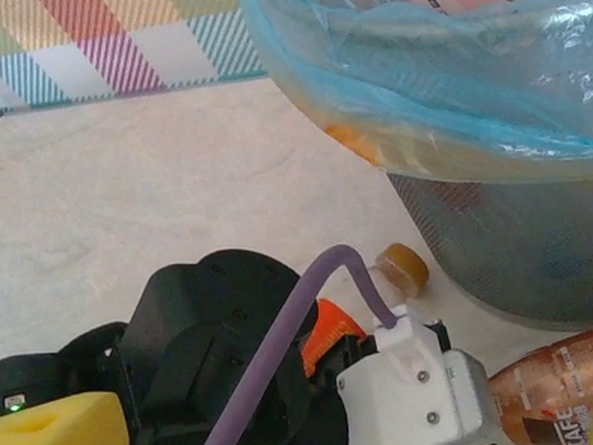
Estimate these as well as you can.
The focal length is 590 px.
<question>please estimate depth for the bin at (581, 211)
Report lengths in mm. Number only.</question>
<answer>273</answer>
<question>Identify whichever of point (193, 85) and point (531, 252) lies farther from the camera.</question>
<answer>point (193, 85)</answer>
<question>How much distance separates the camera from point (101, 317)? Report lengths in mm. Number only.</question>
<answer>585</answer>
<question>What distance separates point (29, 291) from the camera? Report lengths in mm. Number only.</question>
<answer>651</answer>
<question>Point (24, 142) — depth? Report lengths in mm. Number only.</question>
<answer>839</answer>
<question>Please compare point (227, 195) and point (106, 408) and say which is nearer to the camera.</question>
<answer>point (106, 408)</answer>
